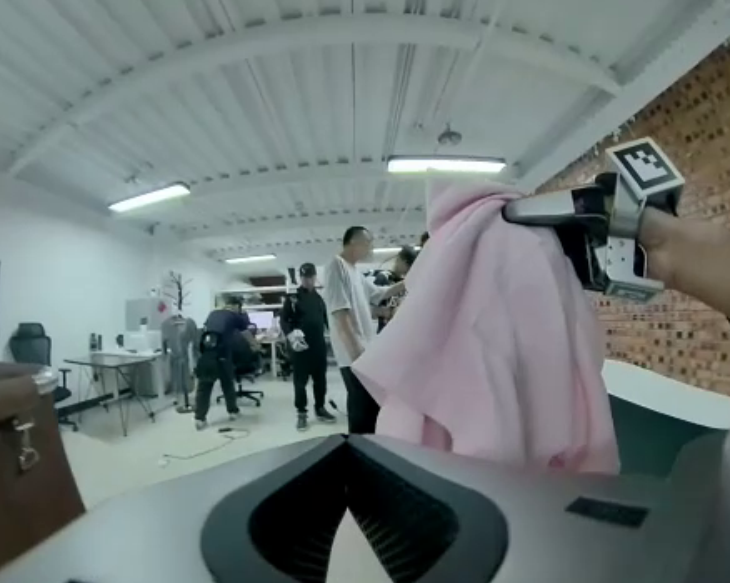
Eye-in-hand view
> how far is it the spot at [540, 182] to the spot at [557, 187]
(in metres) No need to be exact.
0.3 meters
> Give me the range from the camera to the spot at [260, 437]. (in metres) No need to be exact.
2.0 meters
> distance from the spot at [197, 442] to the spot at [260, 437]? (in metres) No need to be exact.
0.6 meters
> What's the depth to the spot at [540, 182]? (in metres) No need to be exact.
2.6 meters
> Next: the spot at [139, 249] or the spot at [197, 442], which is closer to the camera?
The spot at [197, 442]
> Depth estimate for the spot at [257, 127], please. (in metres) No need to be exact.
2.1 meters
